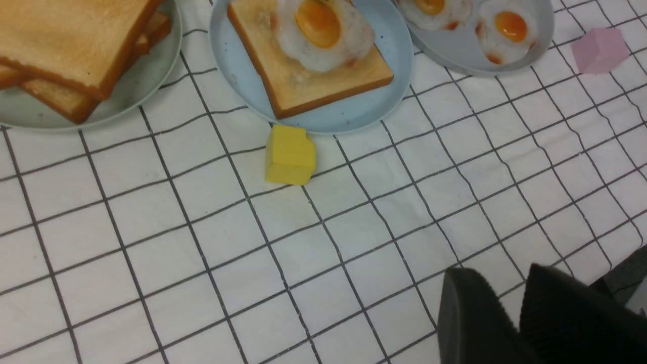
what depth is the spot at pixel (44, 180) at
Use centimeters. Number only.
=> 34
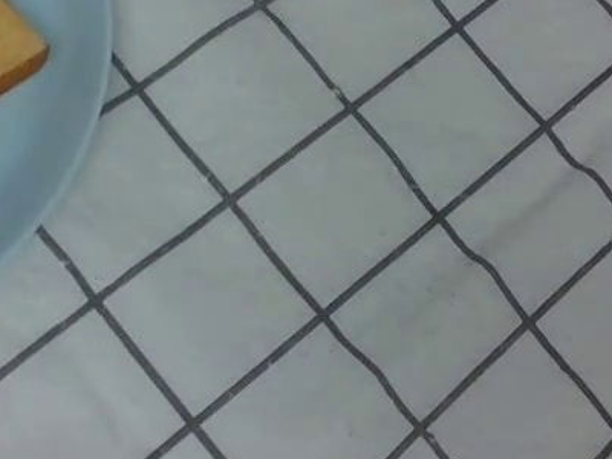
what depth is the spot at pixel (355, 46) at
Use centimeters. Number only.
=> 42
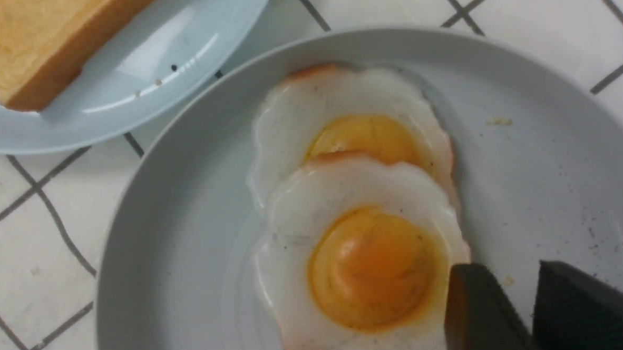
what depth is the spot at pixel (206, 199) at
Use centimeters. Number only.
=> 17
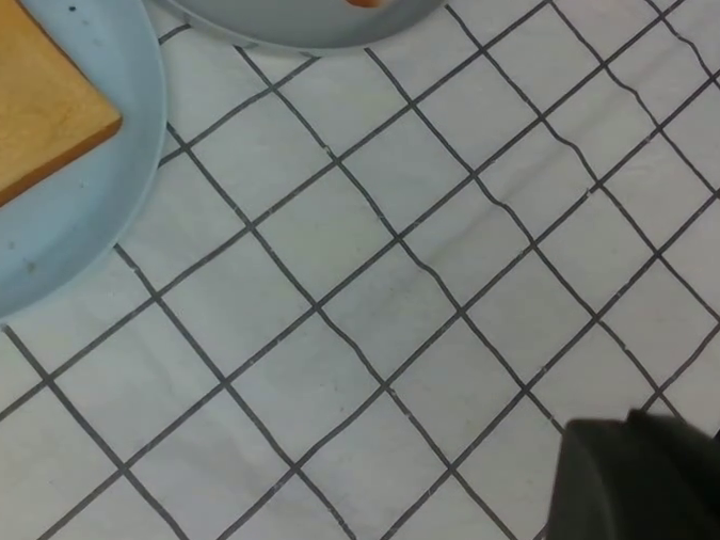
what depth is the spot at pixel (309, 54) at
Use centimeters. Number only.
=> 40
